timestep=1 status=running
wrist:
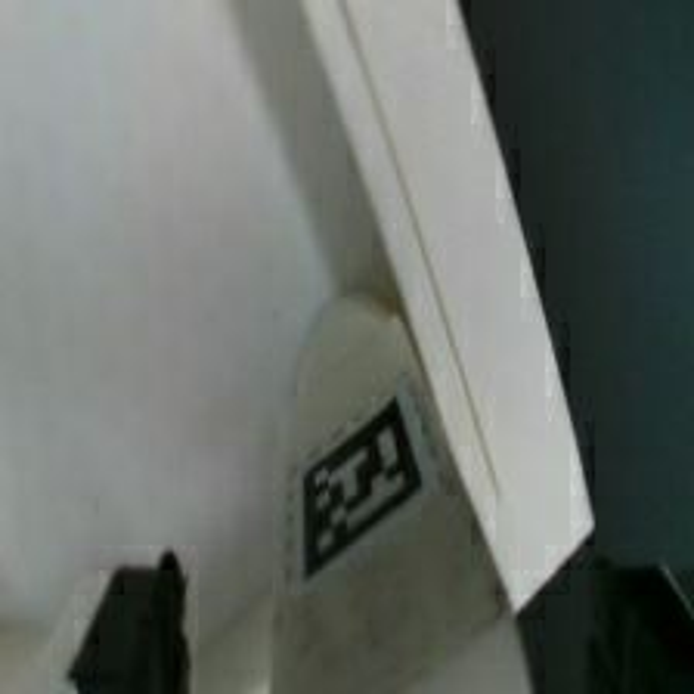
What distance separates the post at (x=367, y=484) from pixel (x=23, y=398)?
10.7 centimetres.
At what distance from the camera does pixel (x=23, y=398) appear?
13.5 centimetres.
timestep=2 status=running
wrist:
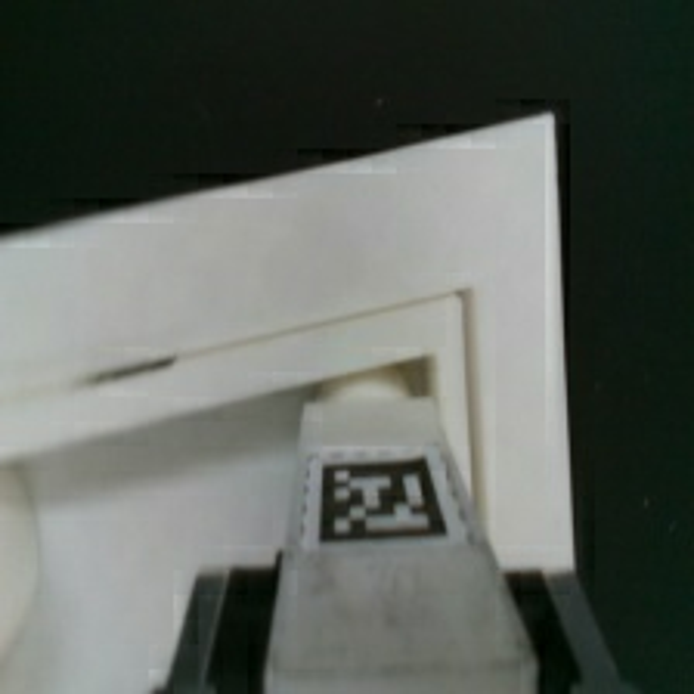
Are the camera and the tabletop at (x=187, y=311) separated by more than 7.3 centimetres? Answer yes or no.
Yes.
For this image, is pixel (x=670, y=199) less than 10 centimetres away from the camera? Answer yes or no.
No.
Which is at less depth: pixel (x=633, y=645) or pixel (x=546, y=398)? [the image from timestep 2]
Pixel (x=546, y=398).
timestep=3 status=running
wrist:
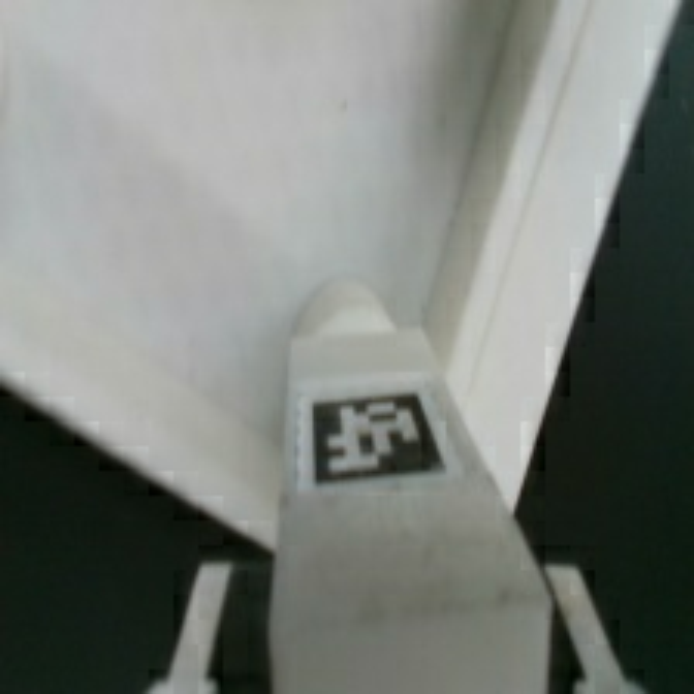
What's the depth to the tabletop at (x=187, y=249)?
14.0 centimetres.
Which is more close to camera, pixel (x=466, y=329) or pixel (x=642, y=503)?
Pixel (x=466, y=329).
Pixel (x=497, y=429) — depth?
13.4 centimetres.
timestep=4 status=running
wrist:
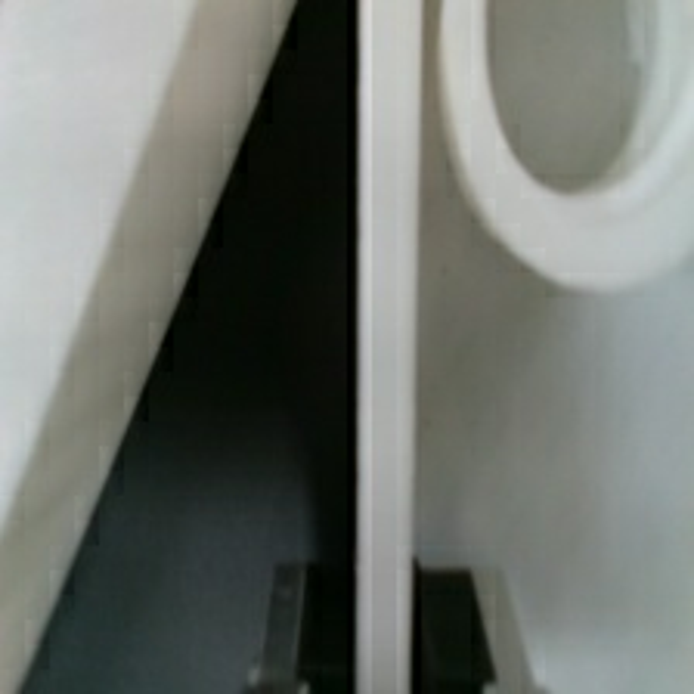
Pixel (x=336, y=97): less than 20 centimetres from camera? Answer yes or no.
Yes.
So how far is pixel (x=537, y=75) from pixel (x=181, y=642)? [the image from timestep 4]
9.1 centimetres.
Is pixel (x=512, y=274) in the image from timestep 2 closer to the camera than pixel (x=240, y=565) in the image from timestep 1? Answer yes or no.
Yes.
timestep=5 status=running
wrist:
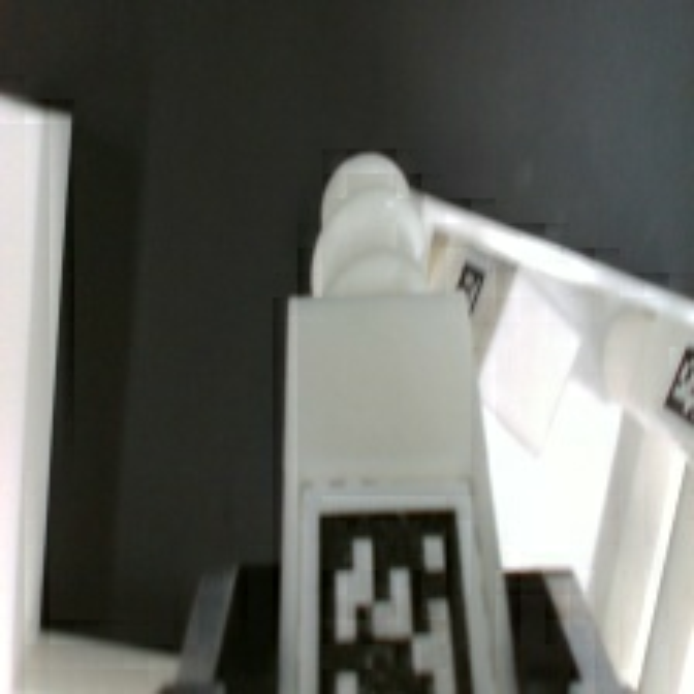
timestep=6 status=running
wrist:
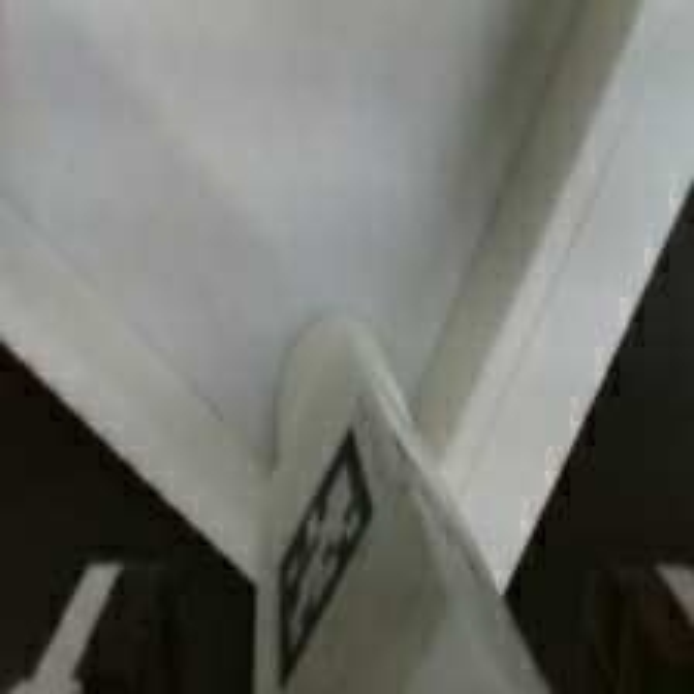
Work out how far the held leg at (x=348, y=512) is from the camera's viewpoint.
7.6 centimetres.
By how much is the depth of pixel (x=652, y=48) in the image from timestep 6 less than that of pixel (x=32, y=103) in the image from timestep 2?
2.5 centimetres.
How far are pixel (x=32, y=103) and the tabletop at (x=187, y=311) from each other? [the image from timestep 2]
6.6 centimetres.
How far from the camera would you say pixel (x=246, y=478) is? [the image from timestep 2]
14.7 centimetres.
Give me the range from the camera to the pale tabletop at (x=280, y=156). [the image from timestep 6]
13.0 centimetres.
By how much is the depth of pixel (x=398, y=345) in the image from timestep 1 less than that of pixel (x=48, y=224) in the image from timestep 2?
3.6 centimetres.
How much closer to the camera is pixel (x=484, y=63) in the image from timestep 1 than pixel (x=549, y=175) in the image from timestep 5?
12.8 centimetres.
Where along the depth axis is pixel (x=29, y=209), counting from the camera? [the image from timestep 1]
12.7 centimetres.
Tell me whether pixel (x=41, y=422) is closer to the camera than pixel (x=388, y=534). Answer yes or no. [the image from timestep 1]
No.
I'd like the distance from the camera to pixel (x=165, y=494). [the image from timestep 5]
25.3 centimetres.
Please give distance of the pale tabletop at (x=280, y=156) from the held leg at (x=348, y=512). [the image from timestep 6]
7.2 centimetres.
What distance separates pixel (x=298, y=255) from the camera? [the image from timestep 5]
24.9 centimetres.
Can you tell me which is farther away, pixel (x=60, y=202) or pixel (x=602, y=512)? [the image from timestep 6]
Pixel (x=602, y=512).
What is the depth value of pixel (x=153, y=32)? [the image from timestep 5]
22.6 centimetres.
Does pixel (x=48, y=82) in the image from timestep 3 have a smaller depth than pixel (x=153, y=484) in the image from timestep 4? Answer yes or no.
No.
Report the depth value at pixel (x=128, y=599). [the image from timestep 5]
25.7 centimetres.
